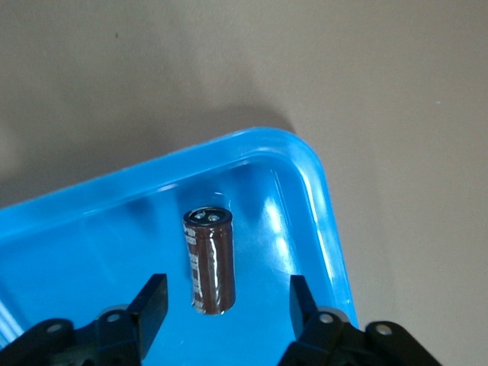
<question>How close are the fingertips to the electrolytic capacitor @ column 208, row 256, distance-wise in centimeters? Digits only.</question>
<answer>2.5</answer>
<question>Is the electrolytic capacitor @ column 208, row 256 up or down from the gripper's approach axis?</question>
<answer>up</answer>
